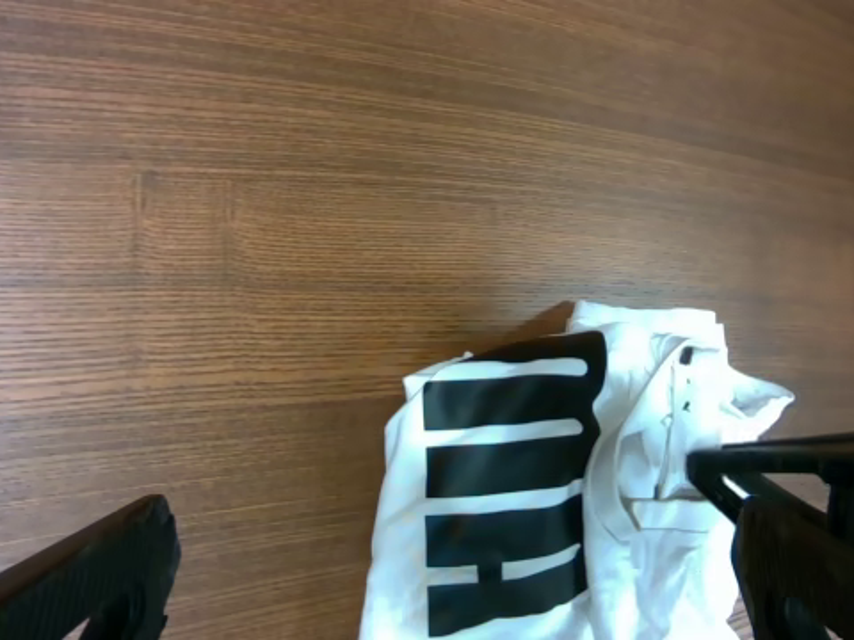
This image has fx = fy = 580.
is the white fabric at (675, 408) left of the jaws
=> no
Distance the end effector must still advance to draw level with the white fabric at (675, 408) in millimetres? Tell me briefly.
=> 145 mm forward.
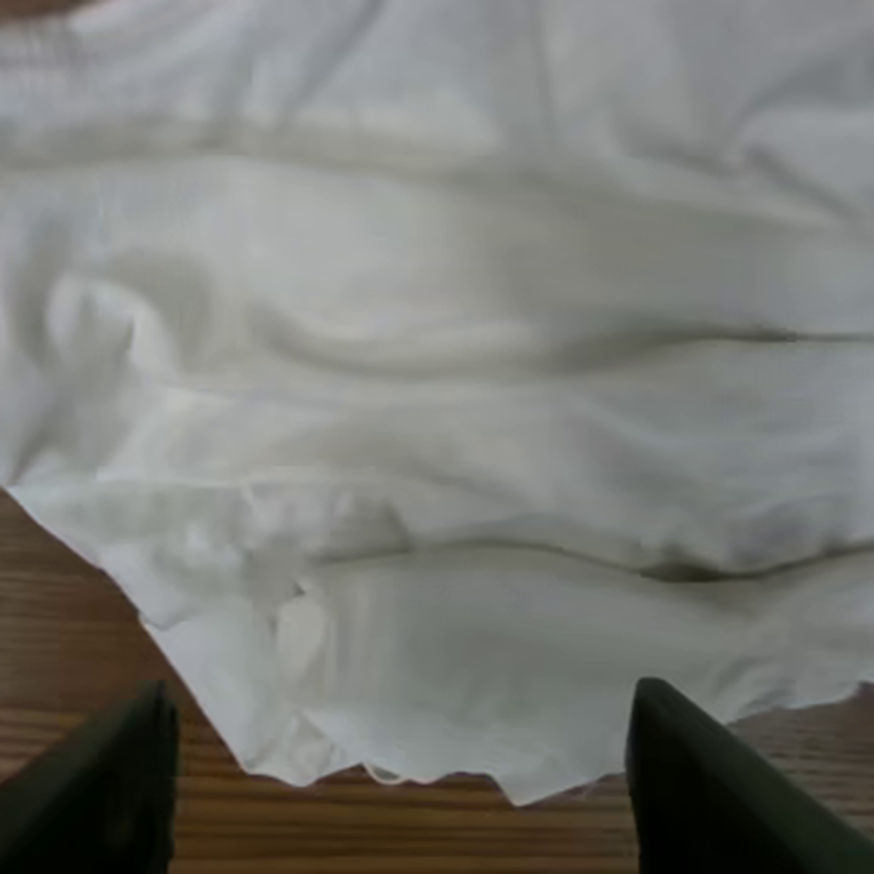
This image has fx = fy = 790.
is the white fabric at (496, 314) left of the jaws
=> no
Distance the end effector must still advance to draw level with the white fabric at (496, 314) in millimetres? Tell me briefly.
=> 117 mm forward.
